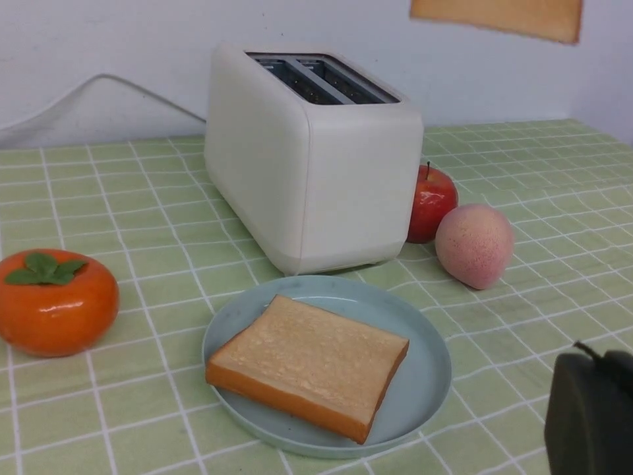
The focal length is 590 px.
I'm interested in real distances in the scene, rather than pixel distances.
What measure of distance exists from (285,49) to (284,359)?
13.31 inches

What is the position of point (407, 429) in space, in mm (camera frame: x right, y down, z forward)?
(61, 131, 399)

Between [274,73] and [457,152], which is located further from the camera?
[457,152]

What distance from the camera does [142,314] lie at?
48.1 centimetres

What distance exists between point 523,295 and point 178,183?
392mm

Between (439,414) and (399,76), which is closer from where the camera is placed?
(439,414)

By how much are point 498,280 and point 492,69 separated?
19.78 inches

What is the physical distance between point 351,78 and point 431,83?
0.40 metres

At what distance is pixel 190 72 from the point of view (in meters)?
0.78

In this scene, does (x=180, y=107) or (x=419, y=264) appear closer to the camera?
(x=419, y=264)

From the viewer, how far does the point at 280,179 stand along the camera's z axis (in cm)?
48.8

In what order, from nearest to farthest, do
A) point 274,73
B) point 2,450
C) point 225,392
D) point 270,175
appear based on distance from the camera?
point 2,450 < point 225,392 < point 270,175 < point 274,73

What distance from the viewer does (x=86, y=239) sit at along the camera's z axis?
1.838 ft

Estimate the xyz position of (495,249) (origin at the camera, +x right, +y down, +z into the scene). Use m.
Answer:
(0.165, 0.011, 0.540)

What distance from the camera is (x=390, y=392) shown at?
1.401 feet

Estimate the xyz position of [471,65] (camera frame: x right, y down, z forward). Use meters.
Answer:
(0.248, -0.276, 0.944)

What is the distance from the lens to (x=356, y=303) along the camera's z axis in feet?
1.68

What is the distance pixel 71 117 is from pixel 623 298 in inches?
26.02

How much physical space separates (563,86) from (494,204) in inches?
16.94

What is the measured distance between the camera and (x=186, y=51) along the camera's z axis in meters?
0.76

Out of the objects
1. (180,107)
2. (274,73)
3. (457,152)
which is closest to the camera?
(274,73)

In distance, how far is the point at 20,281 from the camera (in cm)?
40.7

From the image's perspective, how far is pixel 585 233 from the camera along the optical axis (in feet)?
2.34
